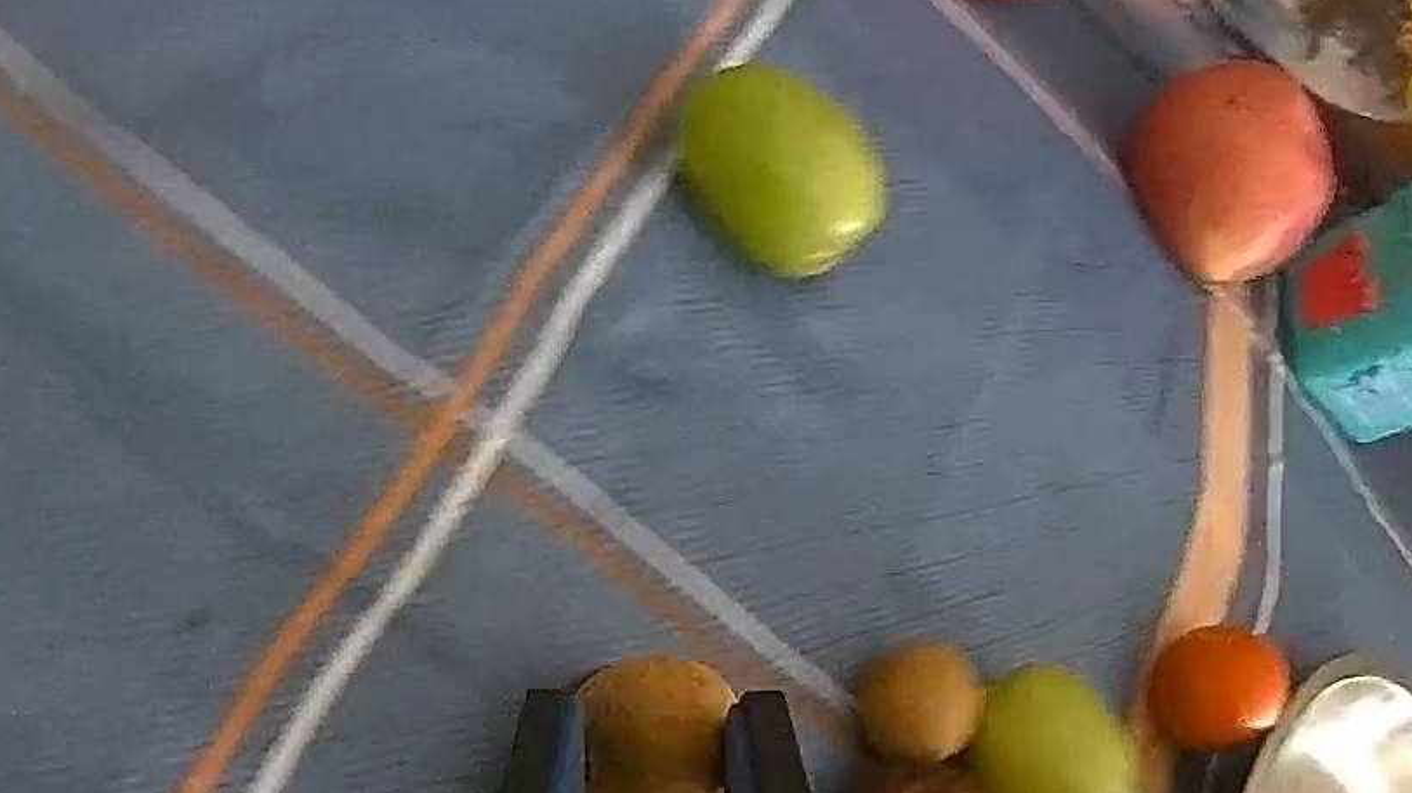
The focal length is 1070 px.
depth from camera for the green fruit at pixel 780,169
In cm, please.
21.9 centimetres
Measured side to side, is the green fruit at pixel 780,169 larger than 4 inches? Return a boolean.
false
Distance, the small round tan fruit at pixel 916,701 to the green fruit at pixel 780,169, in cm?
11.4 centimetres
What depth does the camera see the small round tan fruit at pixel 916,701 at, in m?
0.207 metres
